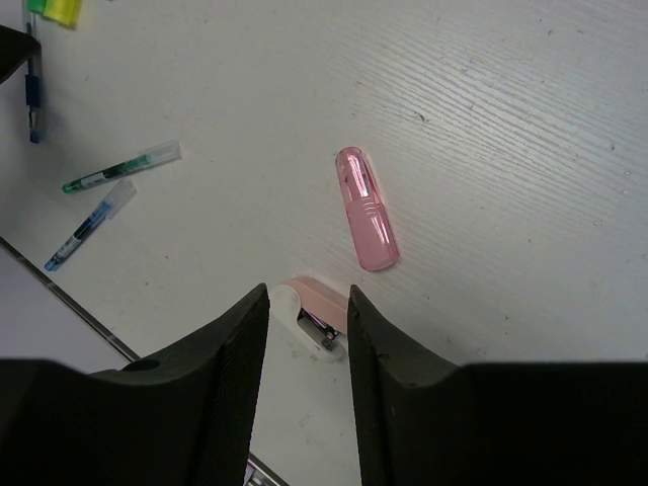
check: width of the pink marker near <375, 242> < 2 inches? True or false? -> True.
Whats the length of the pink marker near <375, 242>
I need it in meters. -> 0.084
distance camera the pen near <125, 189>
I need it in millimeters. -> 353
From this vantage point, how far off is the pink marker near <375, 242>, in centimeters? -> 26.2
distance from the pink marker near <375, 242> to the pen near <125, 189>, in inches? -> 9.3
